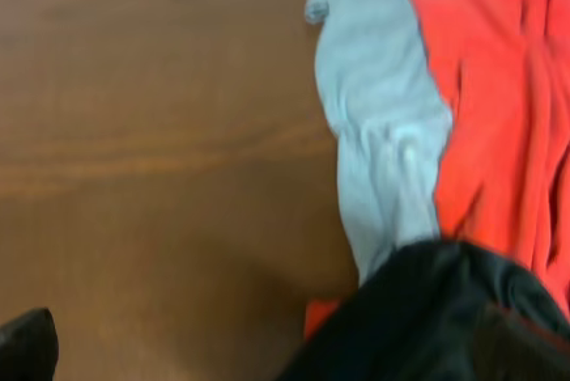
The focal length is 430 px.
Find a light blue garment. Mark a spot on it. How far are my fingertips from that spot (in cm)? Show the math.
Where the fingertips would meet: at (259, 341), depth ≈ 9.5 cm
Light blue garment: at (387, 113), depth ≈ 34.8 cm
Ahead = object depth - fingertip depth = 34.8 - 9.5 = 25.3 cm
Right of the fingertips ≈ 10.5 cm
Down from the fingertips ≈ -9.4 cm
Distance = √(ahead² + right² + down²) = √(25.3² + 10.5² + (-9.4)²) = 29.0 cm
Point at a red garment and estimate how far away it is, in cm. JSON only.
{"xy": [503, 3], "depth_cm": 41.2}
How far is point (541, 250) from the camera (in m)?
0.26
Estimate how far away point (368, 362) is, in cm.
21.6
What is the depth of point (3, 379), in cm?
7.6
